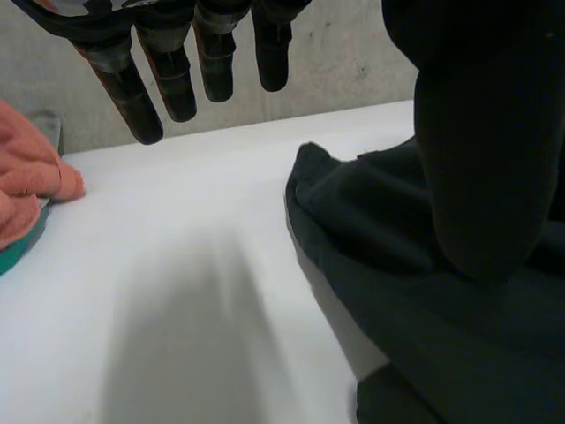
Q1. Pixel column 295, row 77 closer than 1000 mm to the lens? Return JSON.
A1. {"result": true}

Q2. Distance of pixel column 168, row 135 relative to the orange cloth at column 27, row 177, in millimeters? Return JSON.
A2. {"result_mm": 339}

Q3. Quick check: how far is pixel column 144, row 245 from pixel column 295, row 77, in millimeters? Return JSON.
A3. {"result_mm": 511}

